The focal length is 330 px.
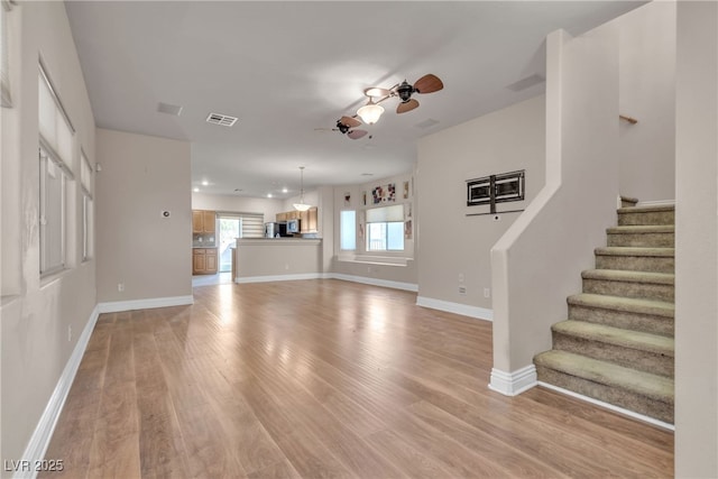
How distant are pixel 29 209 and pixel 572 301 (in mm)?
3447

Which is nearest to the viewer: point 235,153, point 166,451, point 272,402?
point 166,451

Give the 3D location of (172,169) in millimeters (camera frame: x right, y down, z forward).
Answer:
(-2984, -1111, 5227)

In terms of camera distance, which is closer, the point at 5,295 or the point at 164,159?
the point at 5,295

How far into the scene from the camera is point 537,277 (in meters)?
2.41

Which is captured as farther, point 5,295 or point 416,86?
point 416,86

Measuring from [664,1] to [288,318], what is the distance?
597 centimetres

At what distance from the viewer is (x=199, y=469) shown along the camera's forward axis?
147 centimetres

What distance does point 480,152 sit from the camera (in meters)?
4.41

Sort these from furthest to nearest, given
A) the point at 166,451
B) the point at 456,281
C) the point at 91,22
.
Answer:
the point at 456,281
the point at 91,22
the point at 166,451

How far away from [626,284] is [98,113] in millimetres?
5924

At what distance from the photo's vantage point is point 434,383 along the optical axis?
2367mm

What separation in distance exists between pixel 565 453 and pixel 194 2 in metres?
3.47

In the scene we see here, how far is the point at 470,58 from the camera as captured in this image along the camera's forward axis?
297 centimetres

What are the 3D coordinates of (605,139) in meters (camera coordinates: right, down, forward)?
(2.29, -0.93, 3.04)

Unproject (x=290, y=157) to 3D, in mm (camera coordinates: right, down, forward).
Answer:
(-1333, -1582, 6320)

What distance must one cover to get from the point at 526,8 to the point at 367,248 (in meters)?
7.09

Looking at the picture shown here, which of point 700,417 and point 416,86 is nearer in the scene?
point 700,417

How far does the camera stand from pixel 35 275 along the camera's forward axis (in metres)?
1.60

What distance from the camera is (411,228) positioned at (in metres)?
7.64

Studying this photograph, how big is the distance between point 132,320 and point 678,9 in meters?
5.56

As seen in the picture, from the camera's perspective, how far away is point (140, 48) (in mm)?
2777

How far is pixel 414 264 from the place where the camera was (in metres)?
7.04
